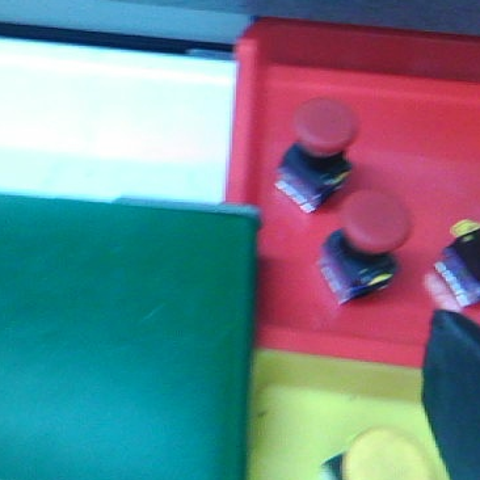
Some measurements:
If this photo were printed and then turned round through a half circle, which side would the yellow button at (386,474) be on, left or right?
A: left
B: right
A
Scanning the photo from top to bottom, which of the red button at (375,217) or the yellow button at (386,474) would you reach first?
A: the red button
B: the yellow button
A
